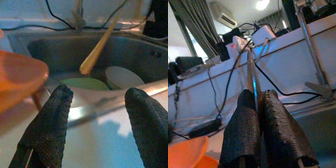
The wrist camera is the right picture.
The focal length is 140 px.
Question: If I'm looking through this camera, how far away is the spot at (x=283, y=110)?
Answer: about 7.2 cm

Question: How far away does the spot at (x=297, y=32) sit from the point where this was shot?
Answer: about 43.6 cm

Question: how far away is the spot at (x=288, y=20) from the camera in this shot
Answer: about 55.2 cm

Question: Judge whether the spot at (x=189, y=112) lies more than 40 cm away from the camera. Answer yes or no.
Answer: yes

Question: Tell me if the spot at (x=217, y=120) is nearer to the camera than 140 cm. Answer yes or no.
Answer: yes

